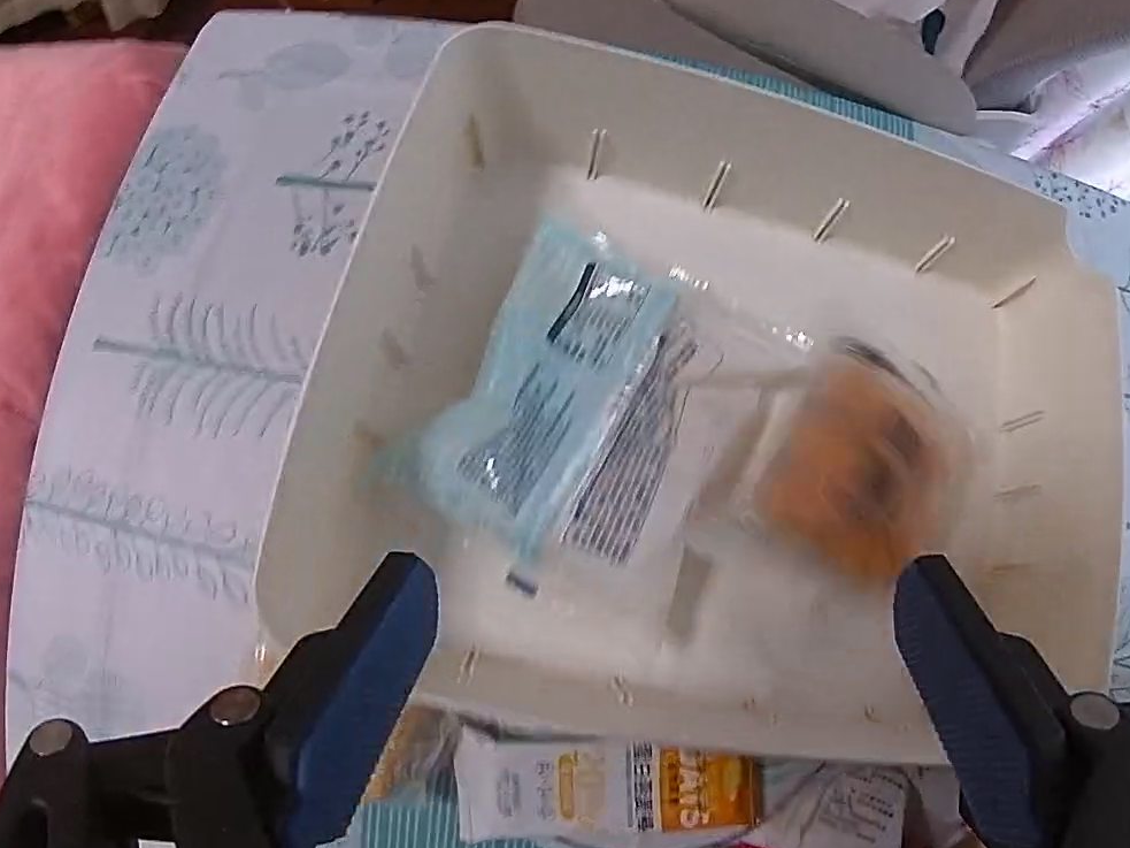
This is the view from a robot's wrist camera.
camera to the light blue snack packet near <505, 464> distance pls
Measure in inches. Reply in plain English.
The light blue snack packet near <505, 464> sits 10.2 in from the camera.

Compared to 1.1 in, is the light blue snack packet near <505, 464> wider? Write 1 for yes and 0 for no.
1

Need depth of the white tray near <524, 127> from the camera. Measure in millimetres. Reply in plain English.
From where the picture was taken, the white tray near <524, 127> is about 315 mm away.

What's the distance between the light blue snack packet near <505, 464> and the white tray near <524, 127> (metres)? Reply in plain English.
As the crow flies, the light blue snack packet near <505, 464> to the white tray near <524, 127> is 0.161 m.

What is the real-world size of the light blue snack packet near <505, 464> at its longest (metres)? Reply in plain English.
Based on the photo, the length of the light blue snack packet near <505, 464> is estimated at 0.129 m.

